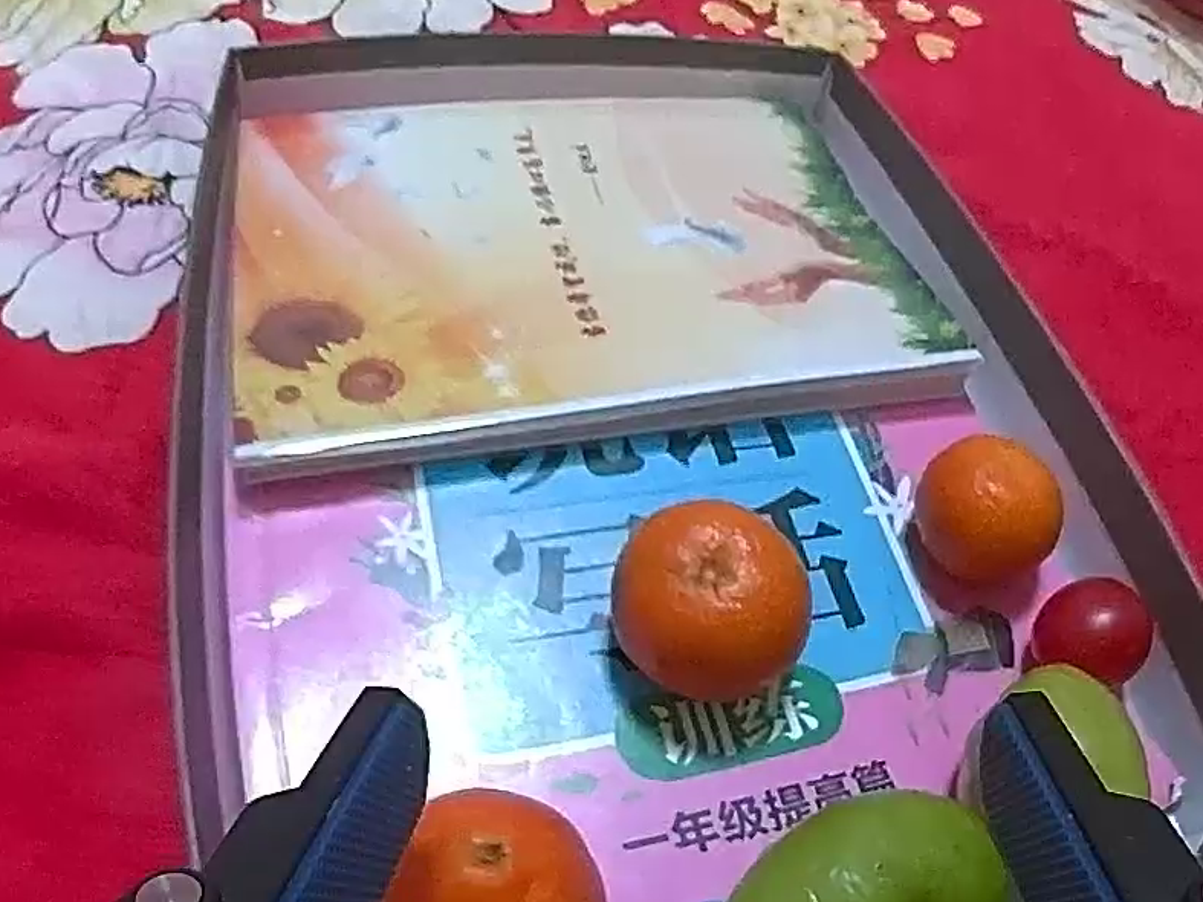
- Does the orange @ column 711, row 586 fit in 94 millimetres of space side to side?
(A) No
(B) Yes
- B
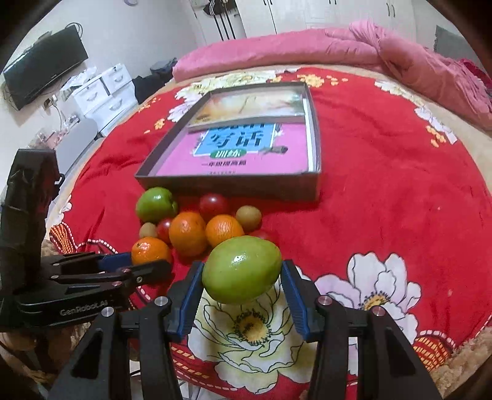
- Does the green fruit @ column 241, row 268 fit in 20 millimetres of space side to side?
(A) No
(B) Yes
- A
